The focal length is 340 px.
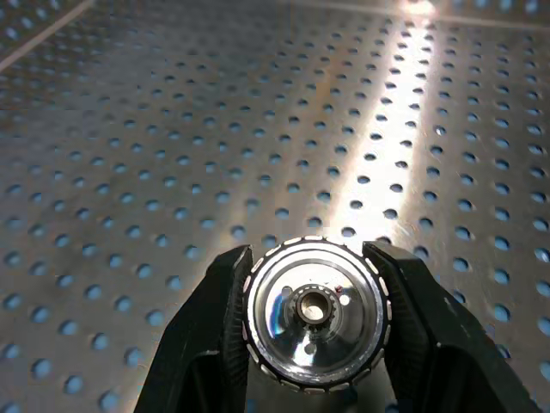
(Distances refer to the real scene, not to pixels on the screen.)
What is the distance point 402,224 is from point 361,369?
0.104m

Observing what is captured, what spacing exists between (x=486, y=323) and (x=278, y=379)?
0.352 feet

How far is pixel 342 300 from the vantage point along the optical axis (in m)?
0.086

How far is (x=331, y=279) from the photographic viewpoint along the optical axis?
0.088 metres

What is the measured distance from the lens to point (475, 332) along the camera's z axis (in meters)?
0.065

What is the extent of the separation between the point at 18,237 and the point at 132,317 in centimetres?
8.4

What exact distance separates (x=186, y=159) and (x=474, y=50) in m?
0.225

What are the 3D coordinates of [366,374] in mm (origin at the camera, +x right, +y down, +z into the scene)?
(21, 39, 78)

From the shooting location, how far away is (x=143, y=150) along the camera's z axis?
0.207 metres

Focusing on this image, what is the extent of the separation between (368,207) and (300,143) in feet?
0.190

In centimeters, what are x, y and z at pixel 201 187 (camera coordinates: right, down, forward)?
(-4.1, -1.2, 18.8)

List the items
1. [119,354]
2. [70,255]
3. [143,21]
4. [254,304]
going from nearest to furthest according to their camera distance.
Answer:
1. [254,304]
2. [119,354]
3. [70,255]
4. [143,21]

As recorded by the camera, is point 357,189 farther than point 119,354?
Yes

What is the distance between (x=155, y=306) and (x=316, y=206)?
0.091 m

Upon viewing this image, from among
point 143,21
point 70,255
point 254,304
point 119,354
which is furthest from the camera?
point 143,21

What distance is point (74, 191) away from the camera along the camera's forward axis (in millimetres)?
192

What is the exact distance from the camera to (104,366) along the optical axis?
0.455ft

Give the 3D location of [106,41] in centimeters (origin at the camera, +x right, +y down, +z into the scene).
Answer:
(-14.4, -14.2, 28.3)

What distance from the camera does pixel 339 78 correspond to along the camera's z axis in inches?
9.30

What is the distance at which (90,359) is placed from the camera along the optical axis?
140 mm

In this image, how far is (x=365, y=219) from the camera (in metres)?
0.171

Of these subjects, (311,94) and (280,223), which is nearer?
(280,223)
